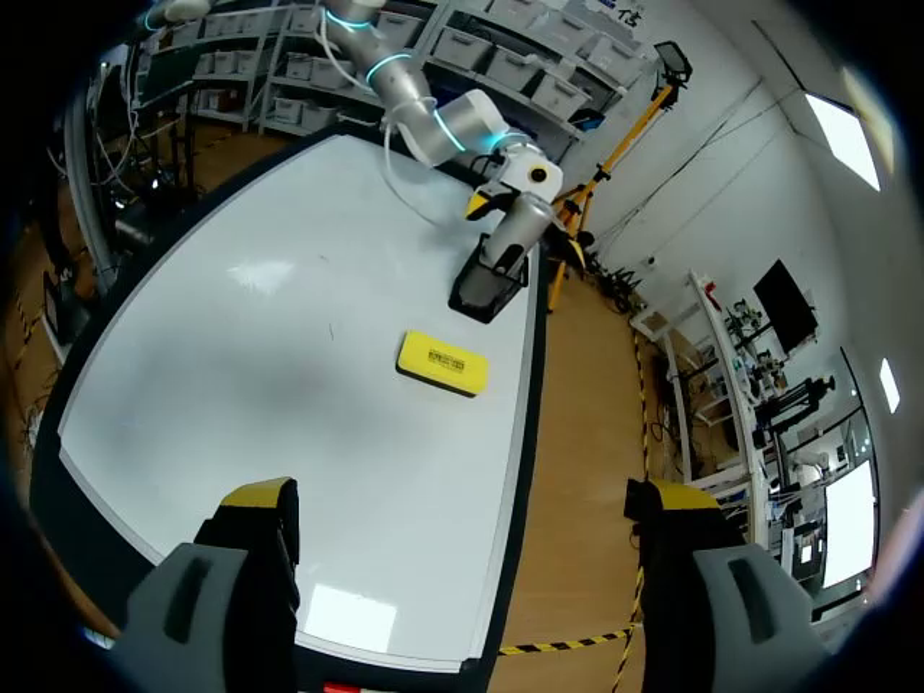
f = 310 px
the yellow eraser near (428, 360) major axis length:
10.8 cm
